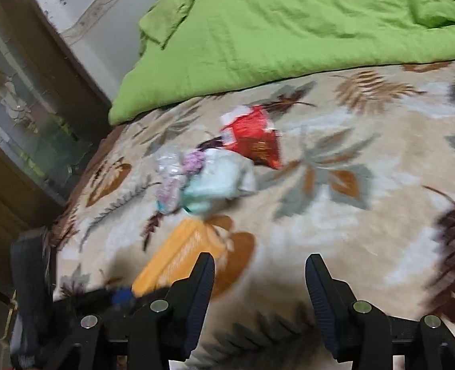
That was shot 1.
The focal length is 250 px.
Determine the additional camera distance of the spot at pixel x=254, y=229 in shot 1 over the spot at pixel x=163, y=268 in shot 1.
approximately 4 centimeters
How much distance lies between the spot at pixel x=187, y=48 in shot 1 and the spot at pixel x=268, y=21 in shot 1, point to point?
approximately 22 centimeters
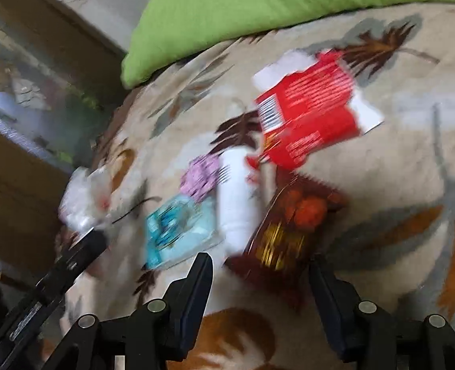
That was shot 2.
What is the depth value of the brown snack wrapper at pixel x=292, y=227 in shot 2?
approximately 12 centimeters
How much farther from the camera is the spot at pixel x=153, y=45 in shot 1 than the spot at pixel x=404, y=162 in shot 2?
52 centimeters
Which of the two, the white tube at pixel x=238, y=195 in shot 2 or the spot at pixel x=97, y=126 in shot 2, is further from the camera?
the spot at pixel x=97, y=126 in shot 2
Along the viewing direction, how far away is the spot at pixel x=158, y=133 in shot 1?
approximately 57 centimeters
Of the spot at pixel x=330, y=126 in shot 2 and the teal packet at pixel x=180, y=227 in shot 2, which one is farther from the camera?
the teal packet at pixel x=180, y=227 in shot 2
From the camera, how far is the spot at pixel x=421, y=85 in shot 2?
approximately 12 centimeters
